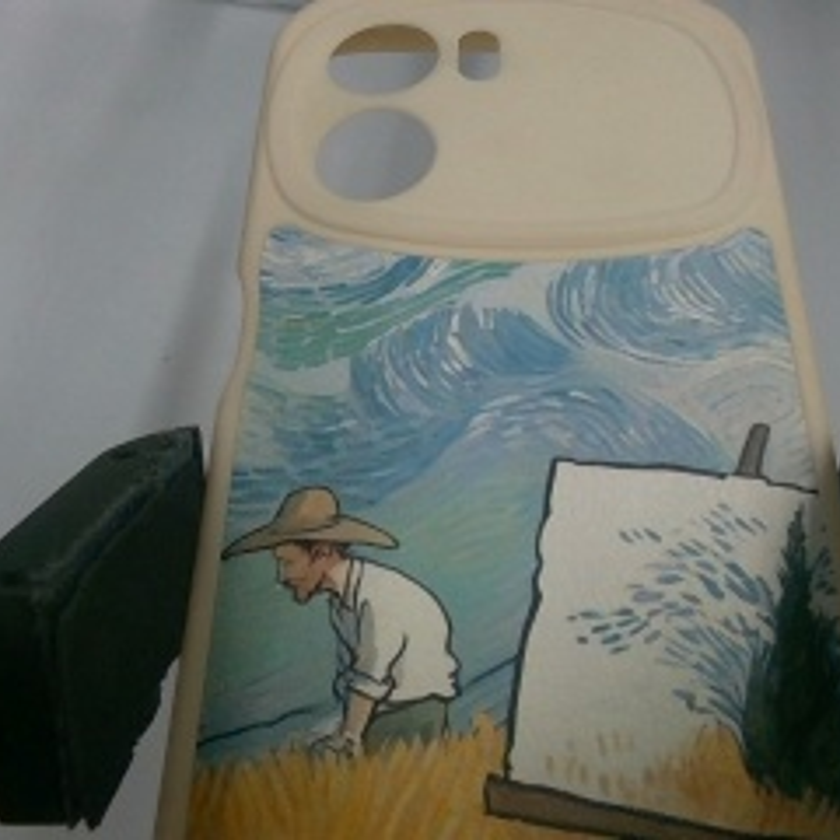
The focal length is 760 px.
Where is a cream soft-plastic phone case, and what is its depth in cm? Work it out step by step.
Position in the image: (533, 456)
Endpoints: (222, 419), (824, 419)
Size in the image = 824 − 222 = 602 px
True size ≈ 7.0 cm
Depth = focal length × true size / size in the image = 760 × 7.0 / 602 = 8.8 cm
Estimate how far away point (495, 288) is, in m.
0.094
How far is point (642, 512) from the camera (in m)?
0.083
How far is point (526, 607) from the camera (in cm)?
7.8
